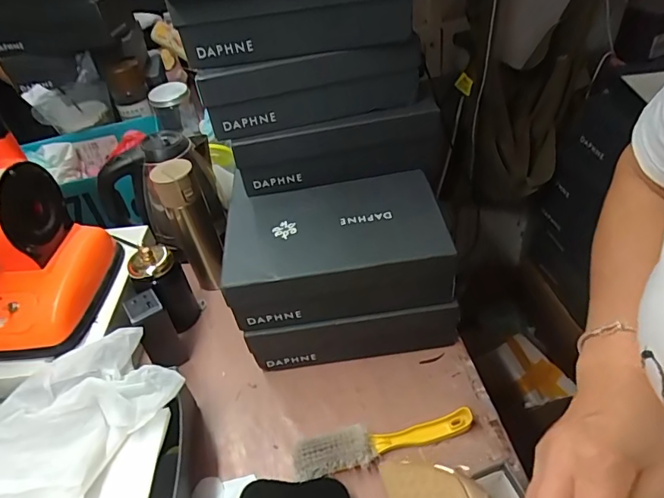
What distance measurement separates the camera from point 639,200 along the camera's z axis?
0.377m

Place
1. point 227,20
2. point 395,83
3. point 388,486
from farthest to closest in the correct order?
point 395,83 > point 227,20 > point 388,486

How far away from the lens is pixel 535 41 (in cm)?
87.7

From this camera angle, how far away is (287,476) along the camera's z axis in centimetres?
57.4

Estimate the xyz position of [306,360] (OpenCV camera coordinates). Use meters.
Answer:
(-0.038, 0.165, 0.695)

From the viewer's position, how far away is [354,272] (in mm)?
586

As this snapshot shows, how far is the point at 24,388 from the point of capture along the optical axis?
55.8cm

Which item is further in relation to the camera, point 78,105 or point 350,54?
point 78,105

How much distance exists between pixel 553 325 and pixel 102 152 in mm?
1186

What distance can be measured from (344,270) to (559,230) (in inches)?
24.97

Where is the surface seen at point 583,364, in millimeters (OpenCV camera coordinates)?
(177, 82, 332)

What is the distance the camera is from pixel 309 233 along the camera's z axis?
0.638m

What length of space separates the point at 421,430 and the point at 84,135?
922 mm

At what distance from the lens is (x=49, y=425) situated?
540mm

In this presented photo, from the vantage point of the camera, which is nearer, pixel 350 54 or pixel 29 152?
pixel 350 54

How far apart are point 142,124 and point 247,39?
568 mm

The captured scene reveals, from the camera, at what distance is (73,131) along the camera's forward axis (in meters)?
1.042

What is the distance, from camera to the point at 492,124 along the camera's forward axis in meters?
0.911

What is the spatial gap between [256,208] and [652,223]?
1.590ft

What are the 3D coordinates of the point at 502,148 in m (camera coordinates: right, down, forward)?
(0.339, -0.200, 0.935)

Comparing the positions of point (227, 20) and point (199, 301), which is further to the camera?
point (199, 301)

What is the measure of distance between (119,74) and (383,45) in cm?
71.1

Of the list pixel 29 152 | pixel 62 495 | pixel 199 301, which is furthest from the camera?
pixel 29 152
